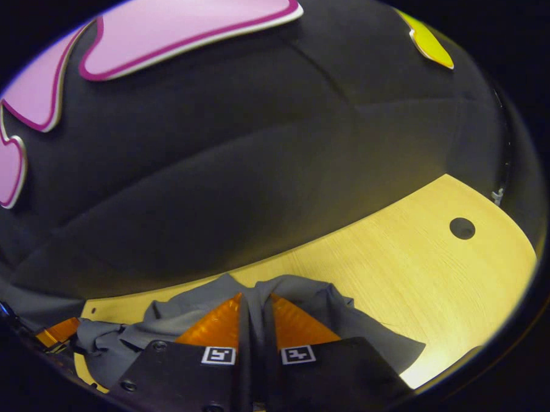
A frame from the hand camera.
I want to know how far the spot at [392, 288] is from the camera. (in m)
Its depth is about 0.219 metres.
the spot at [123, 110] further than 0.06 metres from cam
Yes.
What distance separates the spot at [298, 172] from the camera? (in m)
Its depth is about 0.206 metres.
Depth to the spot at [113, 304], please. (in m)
The depth is 0.315 metres.
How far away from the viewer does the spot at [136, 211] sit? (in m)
About 0.167 metres.
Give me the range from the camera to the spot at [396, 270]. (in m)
Looks like 0.240 metres.
